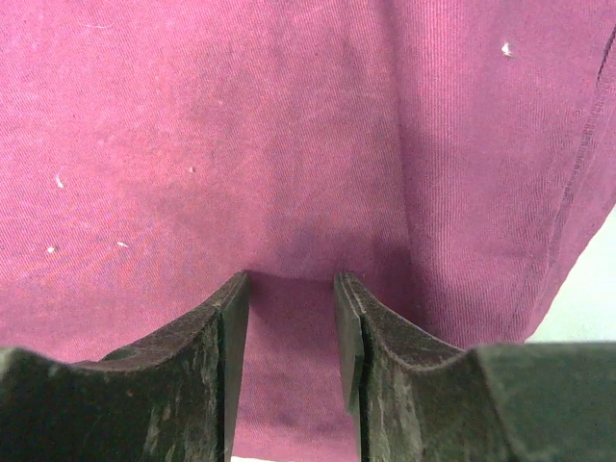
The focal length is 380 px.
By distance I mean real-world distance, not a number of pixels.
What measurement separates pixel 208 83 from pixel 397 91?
0.204 ft

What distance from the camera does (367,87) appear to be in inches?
4.92

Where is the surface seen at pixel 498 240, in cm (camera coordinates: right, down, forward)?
(6.5, 0.3, 13.0)

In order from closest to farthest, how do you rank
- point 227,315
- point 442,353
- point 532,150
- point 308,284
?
1. point 442,353
2. point 227,315
3. point 532,150
4. point 308,284

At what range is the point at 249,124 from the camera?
0.128 metres

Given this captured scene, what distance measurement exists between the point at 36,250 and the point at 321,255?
108 mm

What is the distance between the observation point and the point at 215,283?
0.484 feet

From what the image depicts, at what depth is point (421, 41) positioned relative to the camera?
111 mm

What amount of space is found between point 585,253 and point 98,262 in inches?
7.47

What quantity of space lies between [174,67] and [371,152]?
7.0 cm

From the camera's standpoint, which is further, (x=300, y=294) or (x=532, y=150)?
(x=300, y=294)

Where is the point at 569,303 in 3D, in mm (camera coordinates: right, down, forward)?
(108, 29, 155)

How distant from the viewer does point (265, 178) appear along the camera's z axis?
134 millimetres

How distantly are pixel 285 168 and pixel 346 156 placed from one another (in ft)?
0.071

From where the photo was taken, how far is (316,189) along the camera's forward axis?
135 mm

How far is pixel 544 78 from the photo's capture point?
4.73 inches

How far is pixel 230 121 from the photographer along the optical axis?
0.418 feet

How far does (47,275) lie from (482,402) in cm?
16.2

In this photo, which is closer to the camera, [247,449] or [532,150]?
[532,150]

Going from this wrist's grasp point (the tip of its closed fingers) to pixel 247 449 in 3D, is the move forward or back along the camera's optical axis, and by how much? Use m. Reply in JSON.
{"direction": "forward", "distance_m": 0.023}

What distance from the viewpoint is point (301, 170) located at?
13.3 centimetres

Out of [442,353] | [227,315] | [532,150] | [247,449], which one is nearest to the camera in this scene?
[442,353]

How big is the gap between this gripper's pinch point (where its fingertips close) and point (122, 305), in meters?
0.069

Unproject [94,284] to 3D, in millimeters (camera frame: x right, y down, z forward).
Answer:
(-84, 20, 147)

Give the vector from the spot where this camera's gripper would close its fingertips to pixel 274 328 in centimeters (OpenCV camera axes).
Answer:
(-0.8, 2.1, 0.6)

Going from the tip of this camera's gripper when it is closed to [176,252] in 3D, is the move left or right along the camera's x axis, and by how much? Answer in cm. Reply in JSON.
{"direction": "left", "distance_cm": 4.3}
